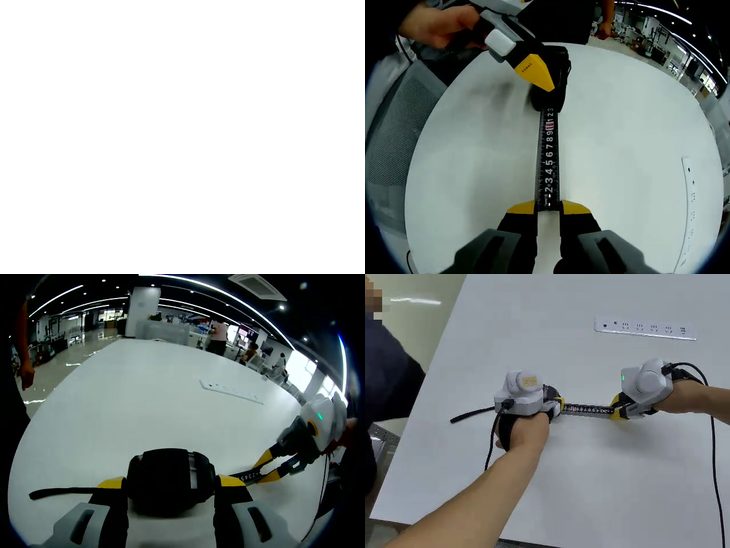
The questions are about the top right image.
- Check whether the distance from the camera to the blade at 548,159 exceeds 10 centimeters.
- Yes.
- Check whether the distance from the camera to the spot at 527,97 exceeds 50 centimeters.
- No.
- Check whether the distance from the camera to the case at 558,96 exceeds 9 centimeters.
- Yes.
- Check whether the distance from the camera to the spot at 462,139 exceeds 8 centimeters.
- Yes.
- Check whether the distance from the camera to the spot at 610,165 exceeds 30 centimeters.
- No.
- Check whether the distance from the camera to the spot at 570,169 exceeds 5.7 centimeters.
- Yes.
